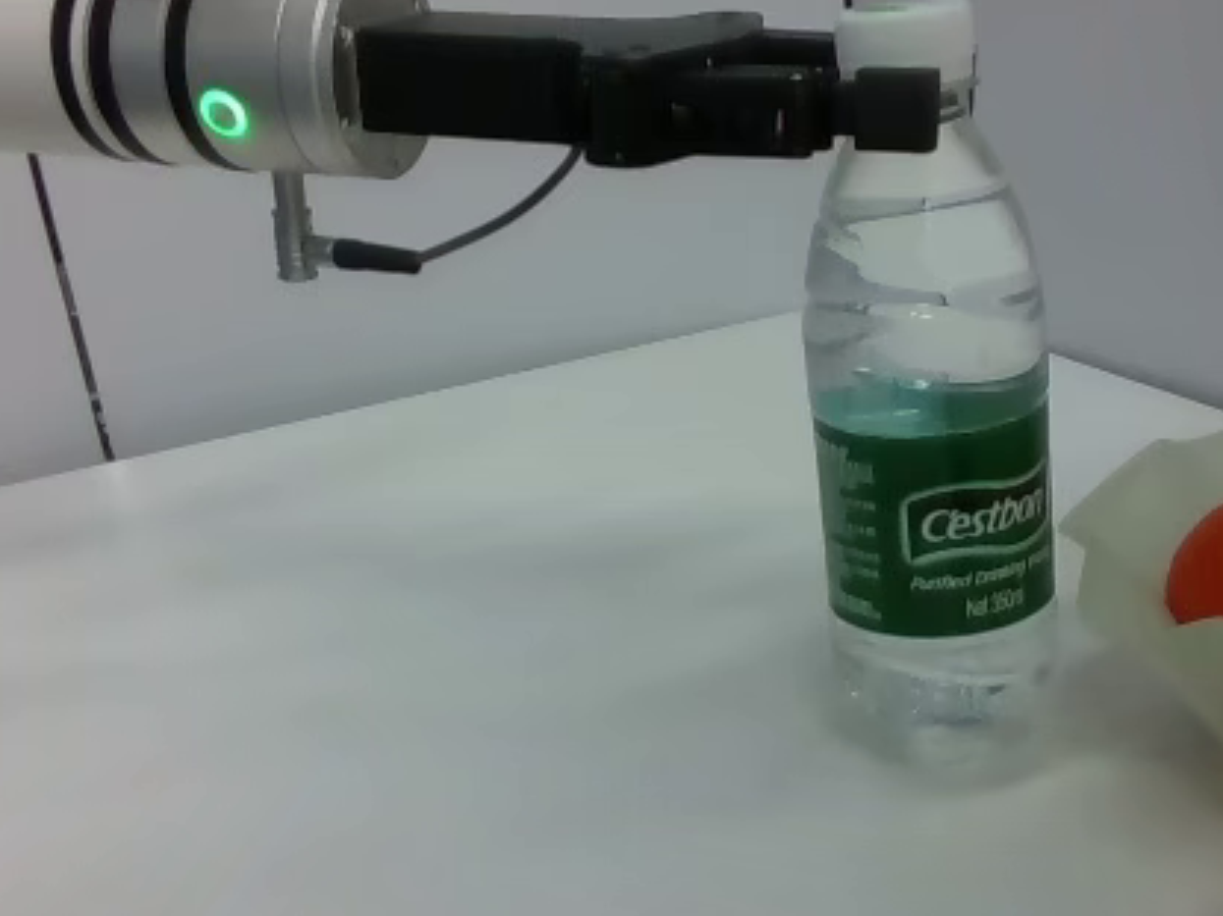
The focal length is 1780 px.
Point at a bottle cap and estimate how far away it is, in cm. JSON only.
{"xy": [929, 30], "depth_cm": 41.5}
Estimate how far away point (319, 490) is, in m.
0.77
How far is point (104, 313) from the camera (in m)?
0.84
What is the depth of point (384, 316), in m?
0.89
